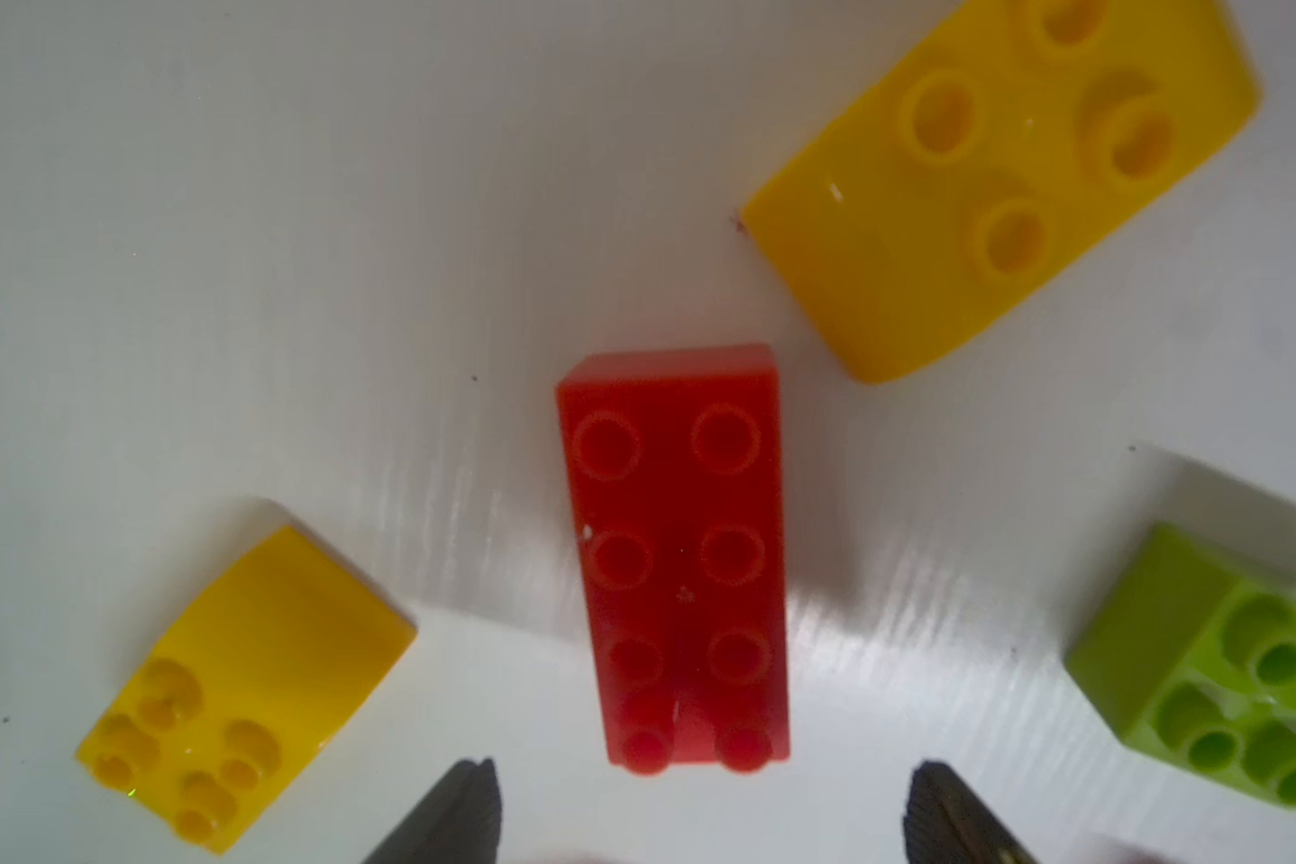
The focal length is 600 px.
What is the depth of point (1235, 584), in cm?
9.0
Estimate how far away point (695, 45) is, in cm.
8.7
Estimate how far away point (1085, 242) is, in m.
0.075
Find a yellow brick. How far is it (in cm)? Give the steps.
Position in the image: (1079, 86)
Edges: (931, 35), (1092, 244)
Size in pixels = sqrt((1092 - 931)**2 + (244 - 35)**2) = 264 px
Real size ~ 3.1 cm
Depth = focal length * real size / size in pixels = 600 * 3.1 / 264 = 7.0 cm
